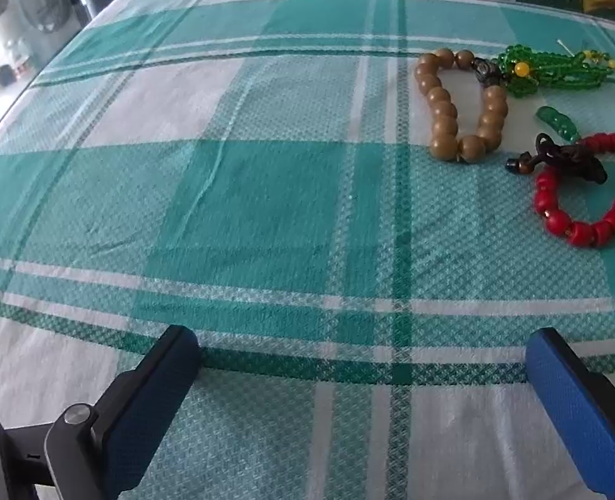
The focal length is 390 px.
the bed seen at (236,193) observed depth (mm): 151
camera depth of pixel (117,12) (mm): 301
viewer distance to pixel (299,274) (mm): 129
